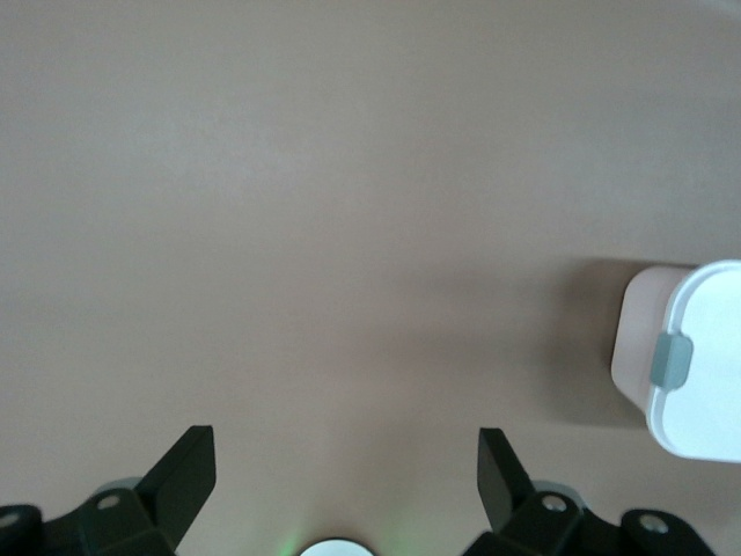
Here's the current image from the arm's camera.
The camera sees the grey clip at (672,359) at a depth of 50.1 centimeters.
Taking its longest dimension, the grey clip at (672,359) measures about 7.0 centimeters.
